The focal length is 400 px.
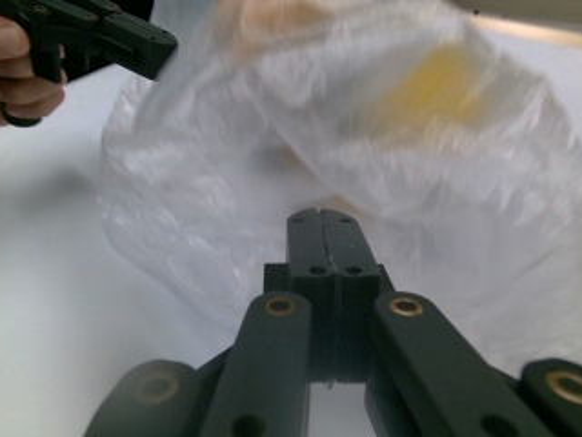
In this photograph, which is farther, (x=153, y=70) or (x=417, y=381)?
(x=153, y=70)

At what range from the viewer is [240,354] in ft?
0.193

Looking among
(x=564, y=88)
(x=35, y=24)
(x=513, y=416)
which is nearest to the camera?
(x=513, y=416)

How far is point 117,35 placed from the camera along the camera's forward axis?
22.1cm

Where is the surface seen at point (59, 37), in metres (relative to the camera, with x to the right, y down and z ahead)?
(-0.130, -0.101, 0.217)

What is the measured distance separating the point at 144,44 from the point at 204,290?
0.458ft

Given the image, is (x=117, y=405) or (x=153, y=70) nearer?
(x=117, y=405)

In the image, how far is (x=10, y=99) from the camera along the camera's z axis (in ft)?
0.837

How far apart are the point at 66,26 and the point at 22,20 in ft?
0.070

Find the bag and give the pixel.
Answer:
(408, 164)

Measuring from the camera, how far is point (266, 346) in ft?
0.198

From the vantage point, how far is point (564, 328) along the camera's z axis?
6.72 inches

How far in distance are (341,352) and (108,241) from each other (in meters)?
0.233

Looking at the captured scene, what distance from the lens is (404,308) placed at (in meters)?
0.073

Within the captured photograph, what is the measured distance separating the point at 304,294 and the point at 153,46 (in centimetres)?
19.0

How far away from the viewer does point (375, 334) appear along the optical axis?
0.230 feet

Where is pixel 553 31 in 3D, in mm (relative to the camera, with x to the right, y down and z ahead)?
(244, -173, 369)

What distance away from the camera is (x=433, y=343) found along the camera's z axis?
6.1cm
